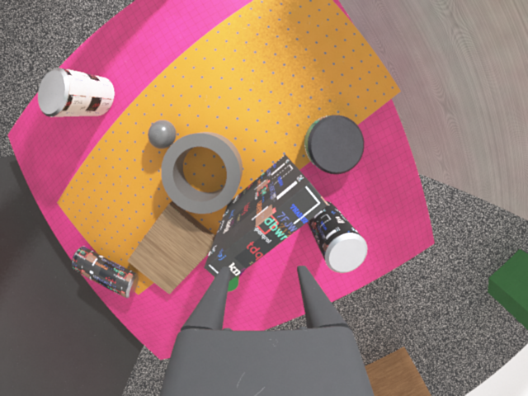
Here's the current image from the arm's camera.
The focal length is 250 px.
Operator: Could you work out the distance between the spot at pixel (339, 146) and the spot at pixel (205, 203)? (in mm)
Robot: 203
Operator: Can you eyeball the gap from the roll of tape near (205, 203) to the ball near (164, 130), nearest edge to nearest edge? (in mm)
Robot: 6
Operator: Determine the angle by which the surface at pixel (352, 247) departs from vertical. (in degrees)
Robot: 90
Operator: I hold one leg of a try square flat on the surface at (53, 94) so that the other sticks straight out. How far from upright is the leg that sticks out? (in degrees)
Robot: 0
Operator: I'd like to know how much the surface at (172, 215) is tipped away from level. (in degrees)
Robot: 0
